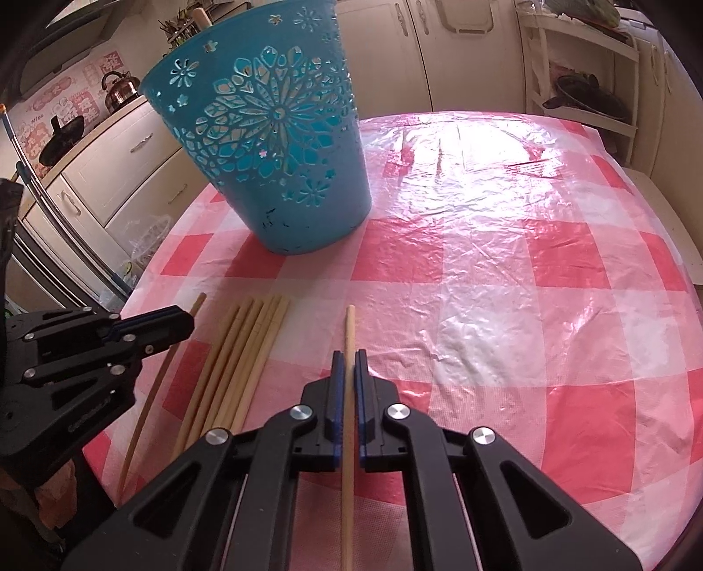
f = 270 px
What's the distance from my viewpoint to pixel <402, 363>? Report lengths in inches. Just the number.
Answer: 4.8
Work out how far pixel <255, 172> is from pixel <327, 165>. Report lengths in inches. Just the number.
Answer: 1.6
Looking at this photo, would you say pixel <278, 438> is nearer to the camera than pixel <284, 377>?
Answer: Yes
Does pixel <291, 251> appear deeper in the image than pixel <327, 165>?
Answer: Yes
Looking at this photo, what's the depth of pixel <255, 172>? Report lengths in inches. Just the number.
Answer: 5.1
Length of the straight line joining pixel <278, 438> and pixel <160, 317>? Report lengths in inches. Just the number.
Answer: 4.4
